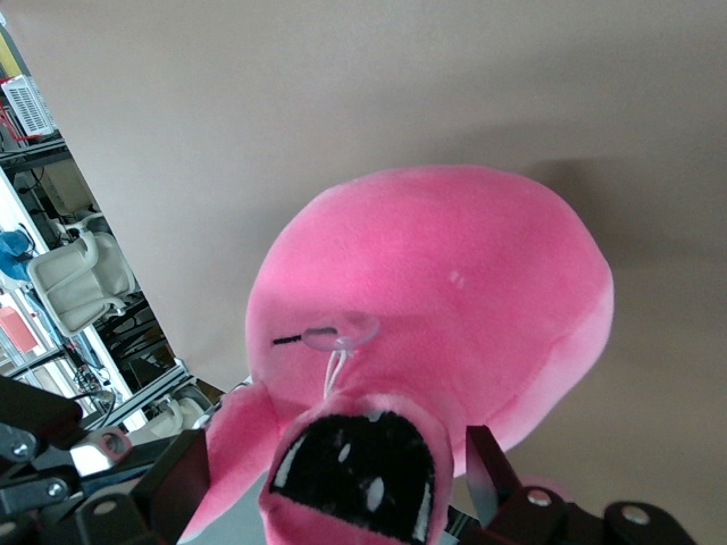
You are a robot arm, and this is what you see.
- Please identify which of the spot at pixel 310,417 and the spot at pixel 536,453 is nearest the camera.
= spot at pixel 310,417
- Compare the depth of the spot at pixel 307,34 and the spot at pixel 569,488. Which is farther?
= spot at pixel 569,488
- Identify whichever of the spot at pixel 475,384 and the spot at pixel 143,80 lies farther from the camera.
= spot at pixel 143,80
